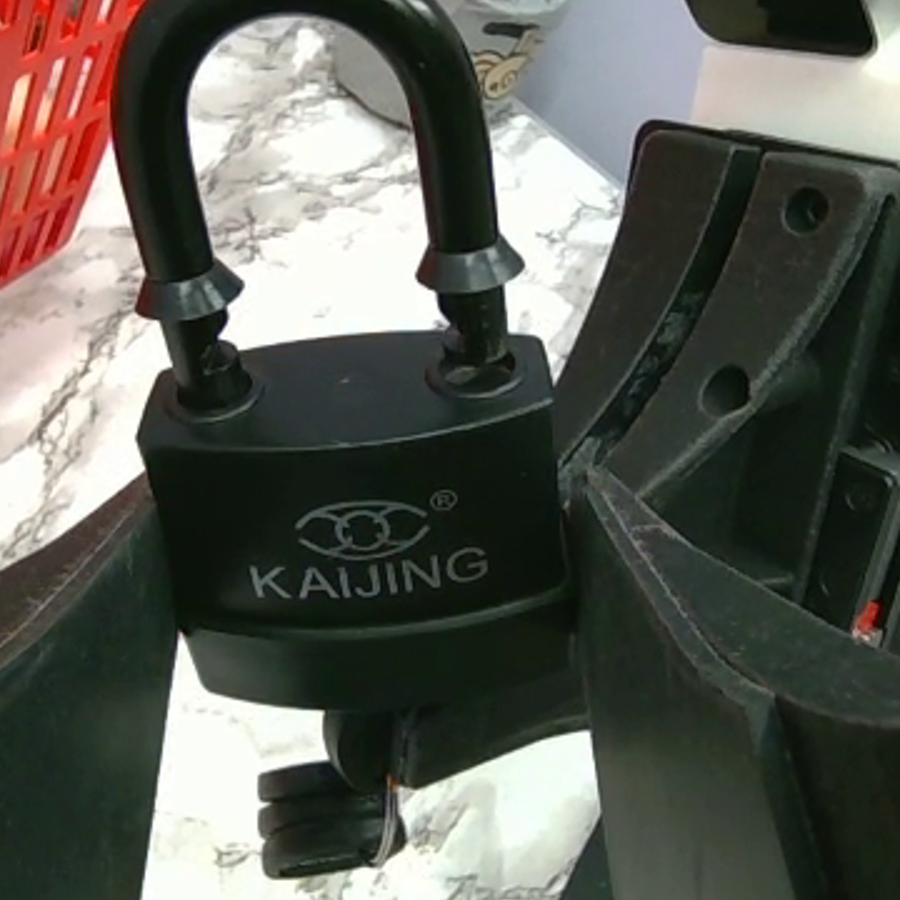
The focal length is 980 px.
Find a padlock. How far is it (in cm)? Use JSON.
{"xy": [358, 508], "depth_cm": 11.9}
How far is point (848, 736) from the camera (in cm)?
5.2
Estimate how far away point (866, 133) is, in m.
0.179
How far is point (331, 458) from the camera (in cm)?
11.7
